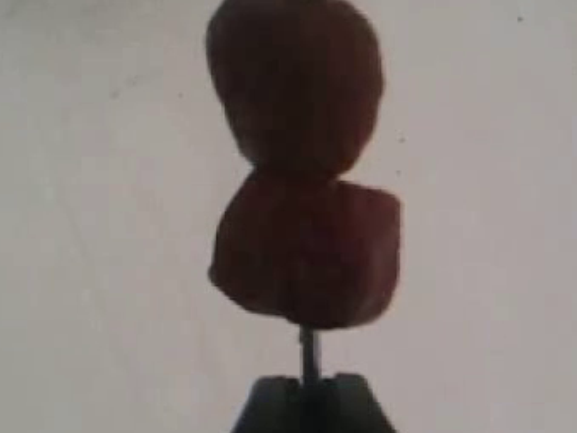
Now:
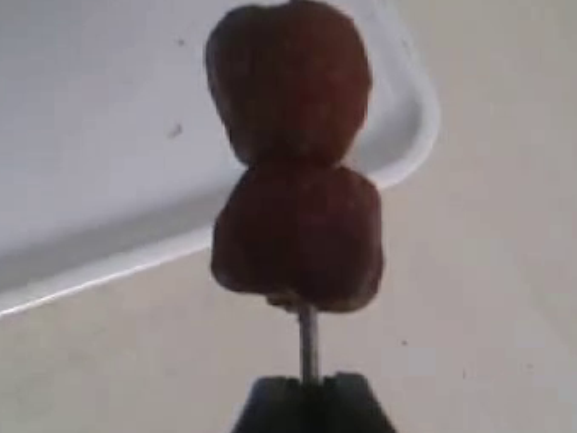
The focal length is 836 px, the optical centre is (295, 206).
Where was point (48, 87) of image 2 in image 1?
out of view
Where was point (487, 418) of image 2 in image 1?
out of view
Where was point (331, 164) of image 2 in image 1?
moved
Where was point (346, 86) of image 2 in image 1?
moved
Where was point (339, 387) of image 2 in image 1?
on the gripper
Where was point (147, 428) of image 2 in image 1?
hidden
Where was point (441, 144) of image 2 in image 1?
out of view
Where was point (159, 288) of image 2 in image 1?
out of view
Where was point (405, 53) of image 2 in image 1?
out of view
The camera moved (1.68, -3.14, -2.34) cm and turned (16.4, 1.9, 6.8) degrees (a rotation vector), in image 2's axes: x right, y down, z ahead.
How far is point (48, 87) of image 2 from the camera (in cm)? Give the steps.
In image 1: out of view, so can't triangulate
Estimated depth ≈ 26.6 cm
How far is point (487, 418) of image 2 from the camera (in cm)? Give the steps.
In image 1: out of view, so can't triangulate
Estimated depth ≈ 25.3 cm
